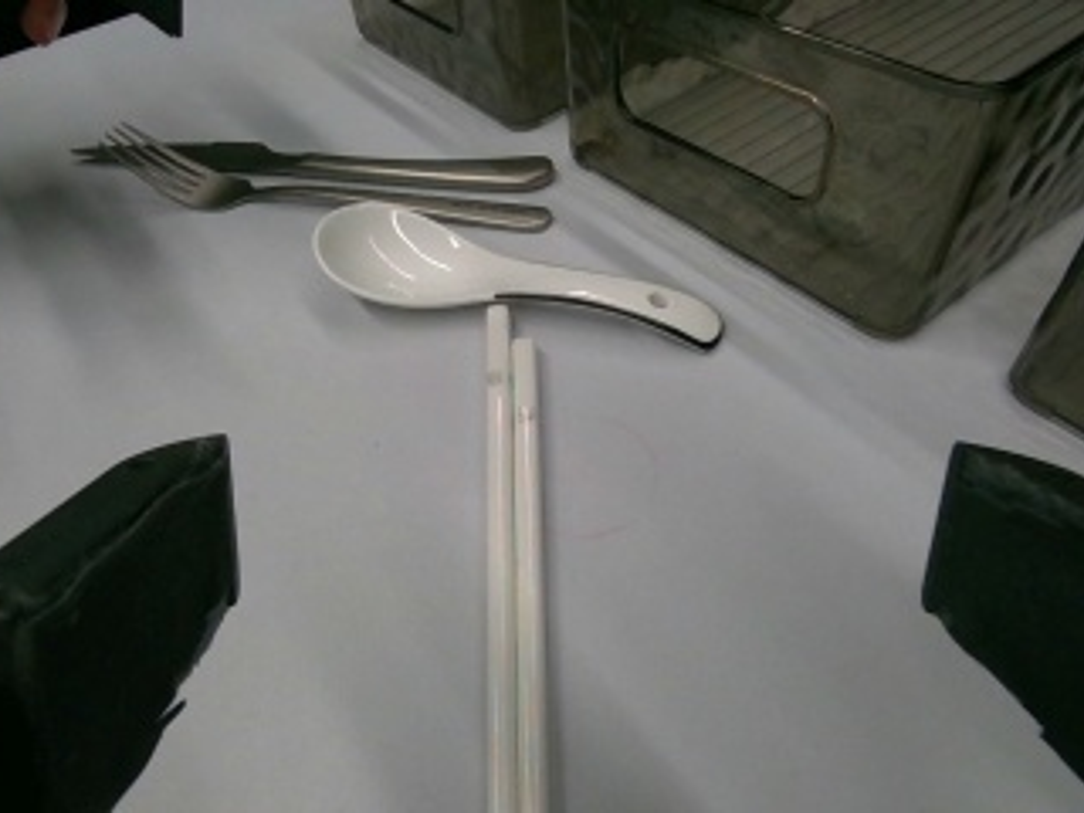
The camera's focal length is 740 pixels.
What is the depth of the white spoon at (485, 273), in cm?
23.8
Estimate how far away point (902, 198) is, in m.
0.181
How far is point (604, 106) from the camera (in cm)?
25.8
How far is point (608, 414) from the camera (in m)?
0.208
